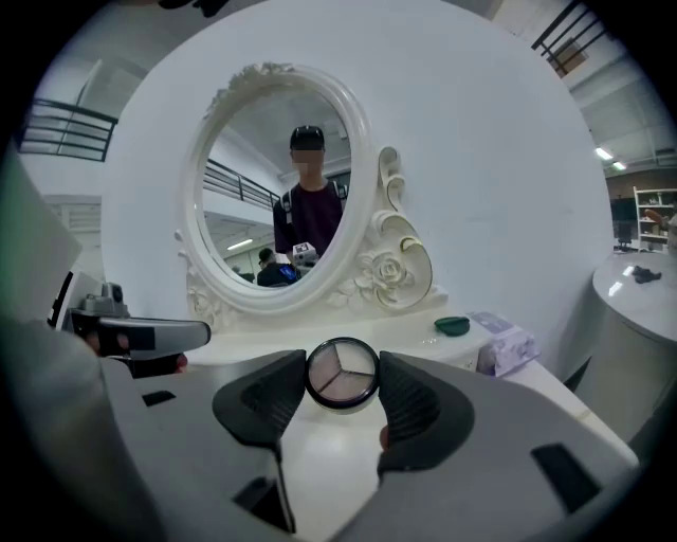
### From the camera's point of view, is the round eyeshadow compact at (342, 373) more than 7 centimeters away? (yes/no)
Yes

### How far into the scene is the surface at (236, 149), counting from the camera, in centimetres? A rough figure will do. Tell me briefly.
The depth of the surface at (236, 149) is 277 centimeters.

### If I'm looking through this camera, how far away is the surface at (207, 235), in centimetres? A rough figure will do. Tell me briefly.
The surface at (207, 235) sits 38 centimeters from the camera.

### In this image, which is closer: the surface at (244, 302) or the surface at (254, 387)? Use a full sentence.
Comparing the surface at (244, 302) with the surface at (254, 387), the nearer to the camera is the surface at (254, 387).

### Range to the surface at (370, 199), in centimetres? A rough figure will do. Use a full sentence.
The range from the camera to the surface at (370, 199) is 27 centimeters.

